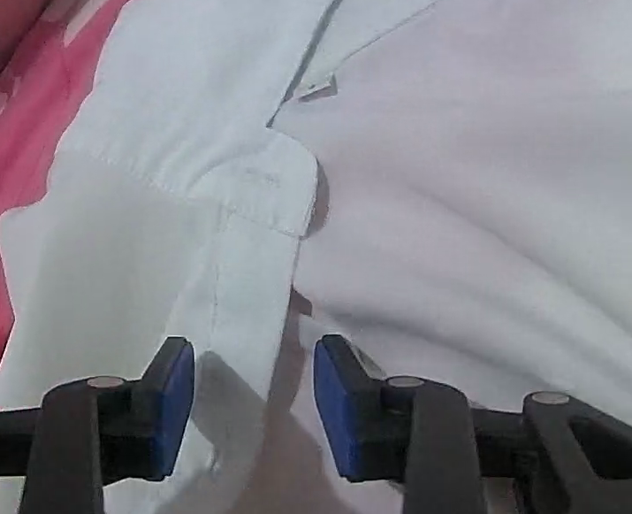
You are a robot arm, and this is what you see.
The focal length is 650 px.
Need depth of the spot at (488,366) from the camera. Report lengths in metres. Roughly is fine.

approximately 0.13 m

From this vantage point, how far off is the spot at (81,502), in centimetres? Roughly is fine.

approximately 6 cm

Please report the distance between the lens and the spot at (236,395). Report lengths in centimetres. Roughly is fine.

approximately 14 cm

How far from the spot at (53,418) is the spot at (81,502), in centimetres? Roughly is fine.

approximately 2 cm

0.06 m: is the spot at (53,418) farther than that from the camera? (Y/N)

Y

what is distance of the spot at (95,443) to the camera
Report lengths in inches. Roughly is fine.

approximately 3 in

